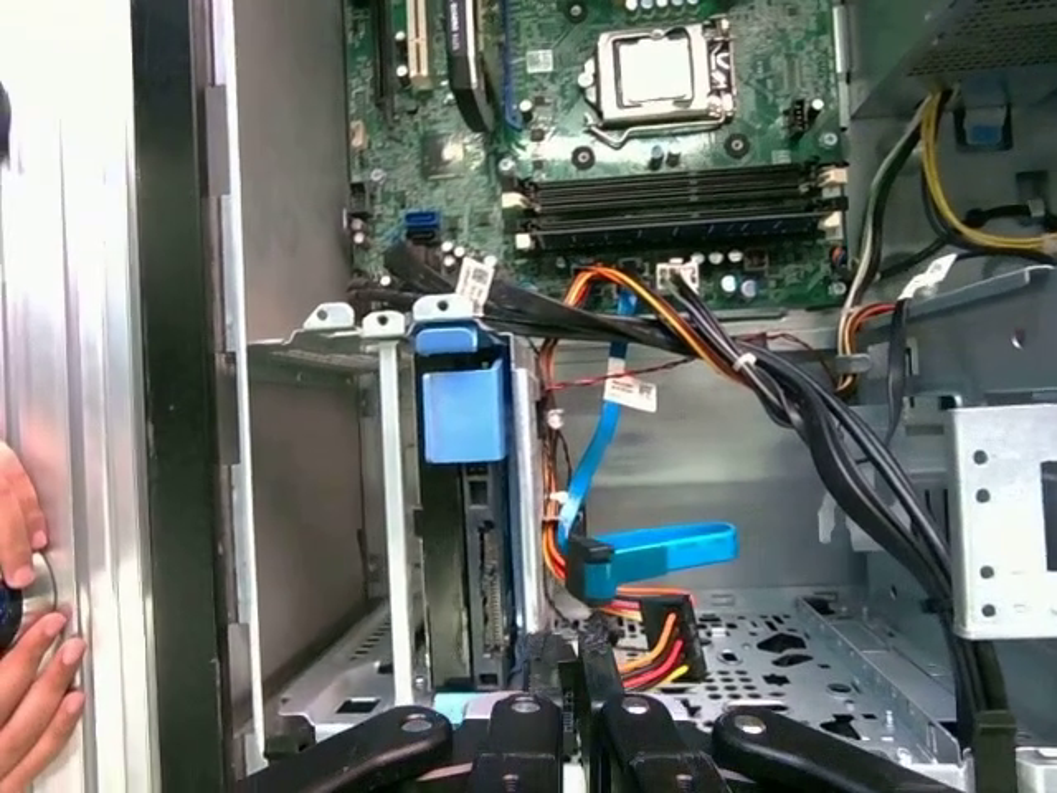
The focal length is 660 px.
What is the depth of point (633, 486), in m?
0.339
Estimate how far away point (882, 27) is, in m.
0.286
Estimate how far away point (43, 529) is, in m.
0.368
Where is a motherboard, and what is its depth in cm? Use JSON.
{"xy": [654, 139], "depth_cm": 32.1}
